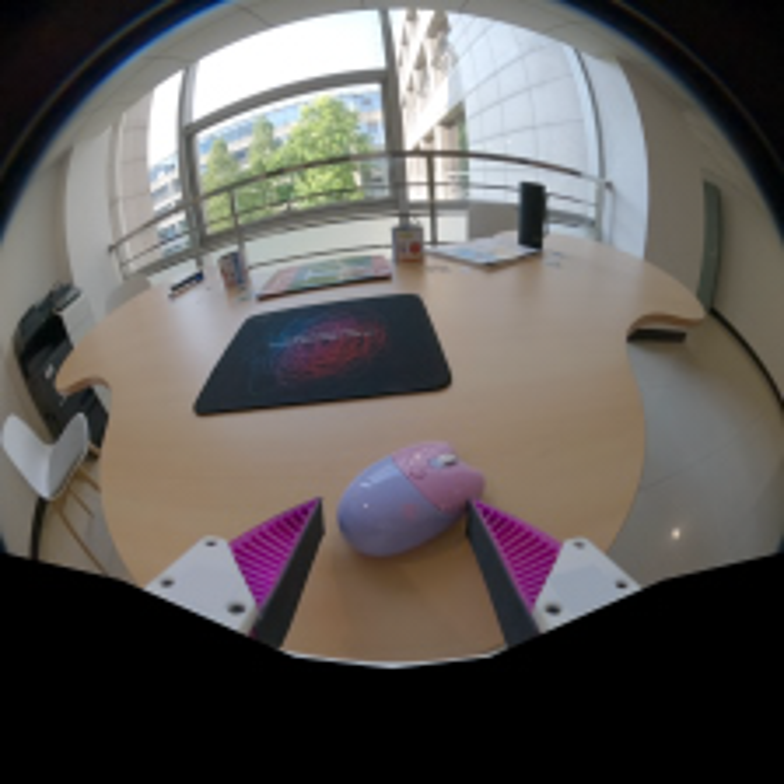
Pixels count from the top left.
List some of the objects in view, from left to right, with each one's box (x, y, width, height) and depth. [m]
black mouse pad: [196, 294, 256, 122], 0.375 m
small printed can: [217, 252, 31, 35], 0.639 m
colorful flat board: [256, 256, 136, 42], 0.645 m
purple computer mouse: [336, 441, 147, 115], 0.177 m
small printed can: [392, 224, 32, 38], 0.605 m
white chair: [466, 203, 52, 35], 1.391 m
black rectangular speaker: [518, 182, 28, 66], 0.680 m

